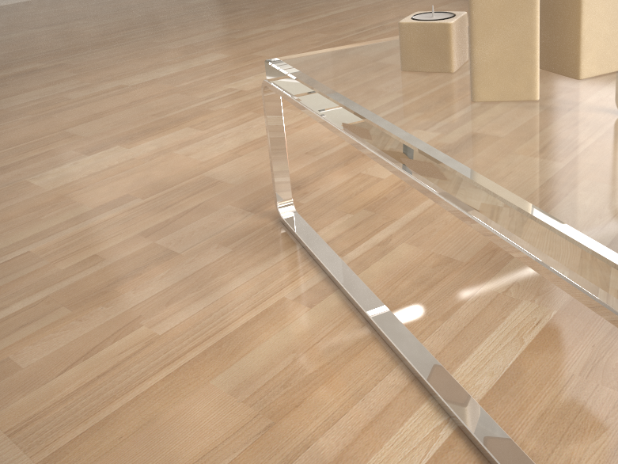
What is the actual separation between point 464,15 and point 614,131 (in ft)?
0.93

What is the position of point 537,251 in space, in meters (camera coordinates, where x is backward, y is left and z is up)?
(-0.46, -0.15, -0.01)

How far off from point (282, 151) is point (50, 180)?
51cm

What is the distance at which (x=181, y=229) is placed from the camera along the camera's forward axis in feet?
3.48

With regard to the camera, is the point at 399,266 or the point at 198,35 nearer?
the point at 399,266

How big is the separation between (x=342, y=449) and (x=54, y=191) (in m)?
0.80

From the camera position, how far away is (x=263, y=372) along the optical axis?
75 cm

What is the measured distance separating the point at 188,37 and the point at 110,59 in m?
0.33

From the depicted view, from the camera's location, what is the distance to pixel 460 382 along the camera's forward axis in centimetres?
70

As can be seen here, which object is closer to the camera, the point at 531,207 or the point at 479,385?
the point at 531,207

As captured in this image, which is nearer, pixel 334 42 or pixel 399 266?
pixel 399 266

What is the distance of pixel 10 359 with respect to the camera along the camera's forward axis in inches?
32.3

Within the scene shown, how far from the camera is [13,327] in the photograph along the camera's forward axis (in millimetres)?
876

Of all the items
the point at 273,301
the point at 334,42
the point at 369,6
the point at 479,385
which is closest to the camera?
the point at 479,385

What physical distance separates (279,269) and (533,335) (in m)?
0.33

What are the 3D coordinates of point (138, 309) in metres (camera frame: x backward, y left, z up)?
(-0.88, 0.21, -0.09)

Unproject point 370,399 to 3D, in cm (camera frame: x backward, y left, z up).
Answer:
(-70, -6, -16)

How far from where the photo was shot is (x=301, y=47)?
209 centimetres

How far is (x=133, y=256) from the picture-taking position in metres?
1.00

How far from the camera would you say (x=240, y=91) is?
5.60 ft

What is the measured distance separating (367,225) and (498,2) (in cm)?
45

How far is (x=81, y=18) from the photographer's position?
3.02m

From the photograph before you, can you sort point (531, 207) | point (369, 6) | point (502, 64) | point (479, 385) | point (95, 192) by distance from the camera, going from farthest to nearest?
1. point (369, 6)
2. point (95, 192)
3. point (479, 385)
4. point (502, 64)
5. point (531, 207)
